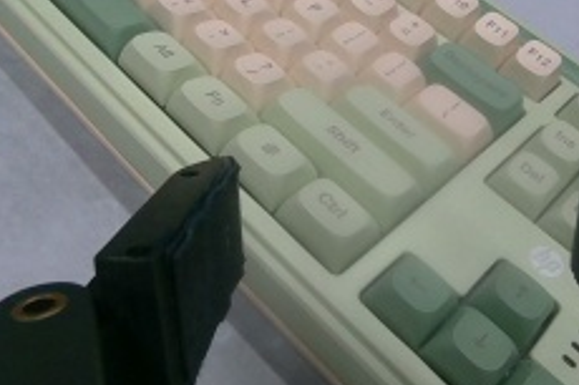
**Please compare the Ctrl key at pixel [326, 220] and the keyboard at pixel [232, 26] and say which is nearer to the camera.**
the Ctrl key

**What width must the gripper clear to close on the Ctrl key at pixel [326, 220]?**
2 centimeters

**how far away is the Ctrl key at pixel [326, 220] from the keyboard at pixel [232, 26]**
8 centimeters

